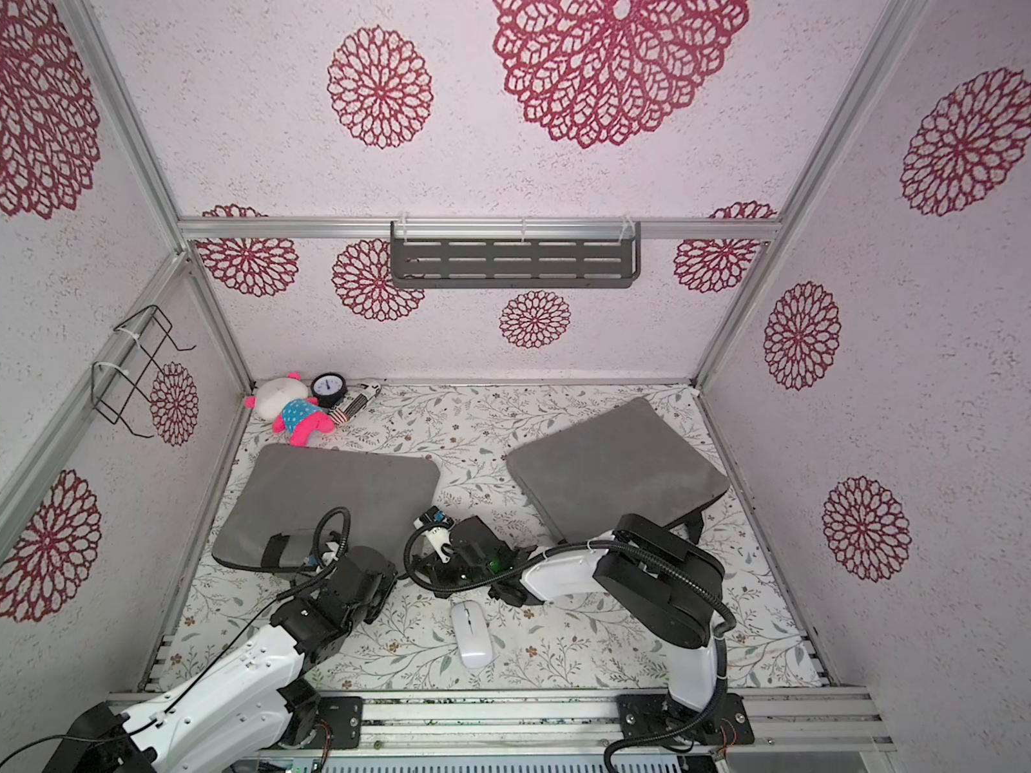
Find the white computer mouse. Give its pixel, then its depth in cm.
(473, 639), 82.1 cm
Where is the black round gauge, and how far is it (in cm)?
(330, 388), 119.6 cm
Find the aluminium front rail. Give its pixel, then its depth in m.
(396, 719), 0.768 m
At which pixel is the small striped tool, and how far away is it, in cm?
(339, 415), 112.5 cm
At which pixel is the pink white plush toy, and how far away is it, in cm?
(287, 400), 110.9 cm
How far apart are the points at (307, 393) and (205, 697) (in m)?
0.759
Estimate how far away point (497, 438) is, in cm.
112.7
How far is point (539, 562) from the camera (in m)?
0.670
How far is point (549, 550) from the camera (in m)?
0.647
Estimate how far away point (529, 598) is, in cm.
70.1
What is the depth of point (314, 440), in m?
1.124
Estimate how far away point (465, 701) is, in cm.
78.4
